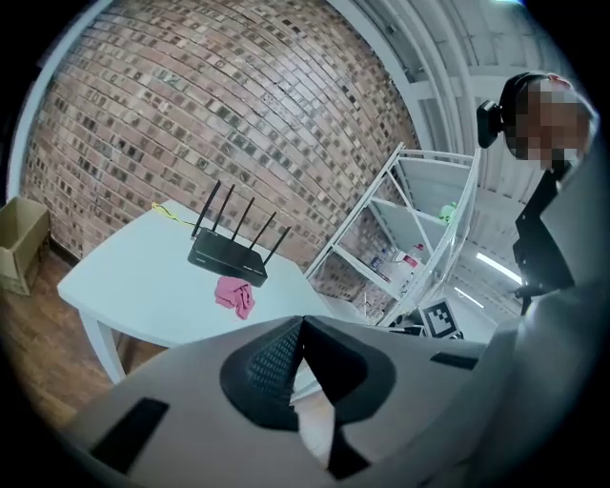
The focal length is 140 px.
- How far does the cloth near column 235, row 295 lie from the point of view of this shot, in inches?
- That's 12.3 inches.
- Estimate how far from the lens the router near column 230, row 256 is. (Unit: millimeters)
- Roughly 425 millimeters from the viewpoint.
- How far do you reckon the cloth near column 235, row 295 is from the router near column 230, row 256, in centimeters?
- They're about 15.5 centimeters apart.
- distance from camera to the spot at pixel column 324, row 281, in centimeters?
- Depth: 124.0 centimeters.
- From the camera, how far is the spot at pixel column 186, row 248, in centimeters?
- I'd say 37.0 centimeters.
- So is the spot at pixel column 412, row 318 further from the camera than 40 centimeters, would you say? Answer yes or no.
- no
